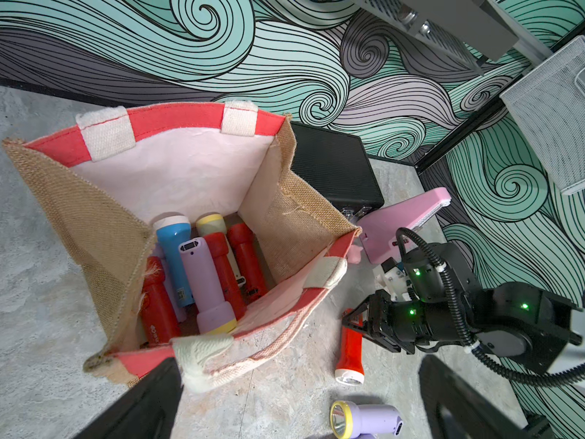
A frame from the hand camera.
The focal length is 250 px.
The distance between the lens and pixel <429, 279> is 31.0 centimetres.
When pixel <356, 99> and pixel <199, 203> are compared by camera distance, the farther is pixel <356, 99>.
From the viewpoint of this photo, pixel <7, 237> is 33.2 centimetres away.
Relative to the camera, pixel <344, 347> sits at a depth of 43.3 centimetres.
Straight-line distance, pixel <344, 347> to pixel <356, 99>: 53.8 centimetres.
